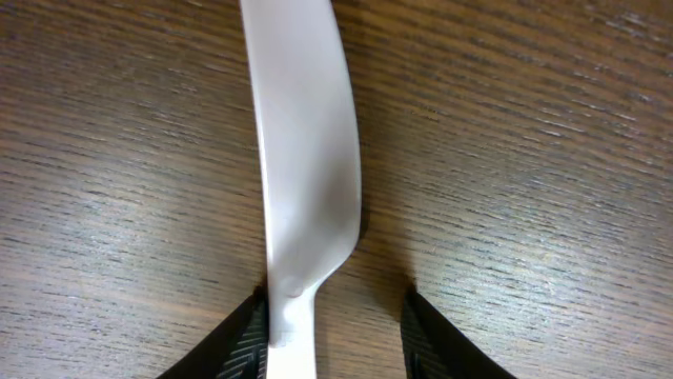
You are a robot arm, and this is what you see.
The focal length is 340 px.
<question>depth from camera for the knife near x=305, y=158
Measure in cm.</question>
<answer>7.6 centimeters</answer>
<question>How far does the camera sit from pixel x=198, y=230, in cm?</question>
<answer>8.7 centimeters</answer>
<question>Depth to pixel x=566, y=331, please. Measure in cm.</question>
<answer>10.2 centimeters</answer>
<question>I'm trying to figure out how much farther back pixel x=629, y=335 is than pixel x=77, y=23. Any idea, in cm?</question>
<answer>3.5 centimeters</answer>
